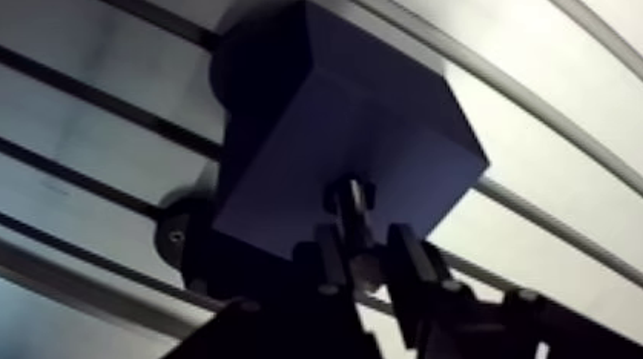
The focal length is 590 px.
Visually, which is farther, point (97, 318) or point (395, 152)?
point (97, 318)

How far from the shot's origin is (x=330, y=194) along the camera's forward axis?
20.8 centimetres

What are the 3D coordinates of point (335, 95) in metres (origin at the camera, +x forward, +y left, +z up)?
(0.187, -0.005, 0.027)

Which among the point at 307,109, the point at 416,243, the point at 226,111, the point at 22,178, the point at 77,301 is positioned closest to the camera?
the point at 416,243

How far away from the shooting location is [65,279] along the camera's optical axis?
1.057 ft

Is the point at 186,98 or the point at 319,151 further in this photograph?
the point at 186,98

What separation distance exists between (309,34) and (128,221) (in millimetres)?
156

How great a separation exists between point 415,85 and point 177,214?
13.7 centimetres

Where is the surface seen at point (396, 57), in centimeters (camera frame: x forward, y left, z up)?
(24.1, -3.2, 5.1)

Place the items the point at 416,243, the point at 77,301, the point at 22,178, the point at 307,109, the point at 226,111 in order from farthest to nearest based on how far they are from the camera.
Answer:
the point at 77,301 → the point at 22,178 → the point at 226,111 → the point at 307,109 → the point at 416,243

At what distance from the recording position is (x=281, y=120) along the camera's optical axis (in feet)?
0.623

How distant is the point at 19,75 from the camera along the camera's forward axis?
246mm

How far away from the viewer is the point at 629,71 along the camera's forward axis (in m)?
0.263

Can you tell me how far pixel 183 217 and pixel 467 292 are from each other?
0.184m

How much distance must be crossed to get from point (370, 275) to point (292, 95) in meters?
0.062

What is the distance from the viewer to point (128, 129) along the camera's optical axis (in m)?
0.268

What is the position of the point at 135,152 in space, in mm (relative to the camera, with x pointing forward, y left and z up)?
(276, 90, 13)

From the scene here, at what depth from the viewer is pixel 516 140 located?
284mm

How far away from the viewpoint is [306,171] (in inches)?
7.98

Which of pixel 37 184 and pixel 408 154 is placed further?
pixel 37 184

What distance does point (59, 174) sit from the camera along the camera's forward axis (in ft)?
0.927

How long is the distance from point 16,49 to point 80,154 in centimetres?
6.3

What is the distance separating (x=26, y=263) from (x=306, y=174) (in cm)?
20.6
